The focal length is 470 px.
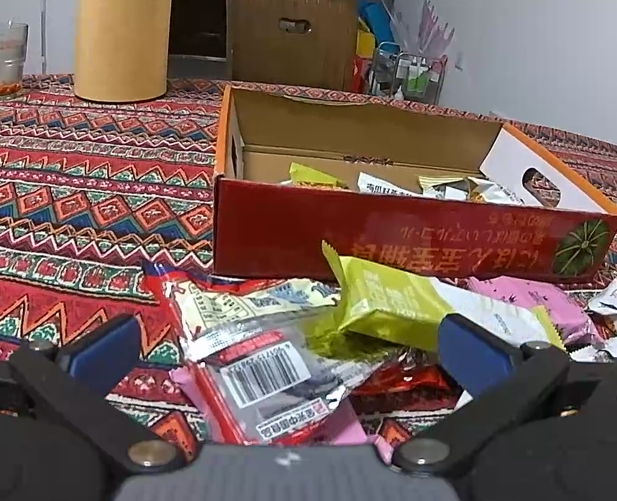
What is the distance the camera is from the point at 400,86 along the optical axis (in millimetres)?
2102

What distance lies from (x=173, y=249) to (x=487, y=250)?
0.734 feet

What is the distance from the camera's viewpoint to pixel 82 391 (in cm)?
7.5

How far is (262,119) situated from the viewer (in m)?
0.471

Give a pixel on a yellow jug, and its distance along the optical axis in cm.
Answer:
(124,0), 50.9 cm

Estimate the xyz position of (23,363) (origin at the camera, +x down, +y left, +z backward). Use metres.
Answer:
(0.025, 0.058, -0.081)

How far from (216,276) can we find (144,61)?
1.375 ft

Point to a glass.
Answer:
[1, 60]

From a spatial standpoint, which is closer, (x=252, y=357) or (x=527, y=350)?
(x=527, y=350)

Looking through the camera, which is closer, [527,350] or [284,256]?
[527,350]

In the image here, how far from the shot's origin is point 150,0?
527 millimetres

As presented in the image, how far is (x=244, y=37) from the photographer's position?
114.5 centimetres

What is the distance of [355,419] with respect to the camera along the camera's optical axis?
0.655ft

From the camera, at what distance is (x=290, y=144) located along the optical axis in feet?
1.613

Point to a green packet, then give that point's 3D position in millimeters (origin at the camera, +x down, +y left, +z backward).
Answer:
(386, 299), at (23, -36, -211)

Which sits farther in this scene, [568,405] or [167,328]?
[167,328]

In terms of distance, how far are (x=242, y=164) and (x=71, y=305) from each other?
0.785ft

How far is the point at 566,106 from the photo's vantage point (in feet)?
4.012

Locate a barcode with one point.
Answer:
(264, 379)

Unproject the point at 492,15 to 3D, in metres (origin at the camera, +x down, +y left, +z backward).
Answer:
(-0.934, -0.765, -1.616)

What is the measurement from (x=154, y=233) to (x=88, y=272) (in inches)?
2.57
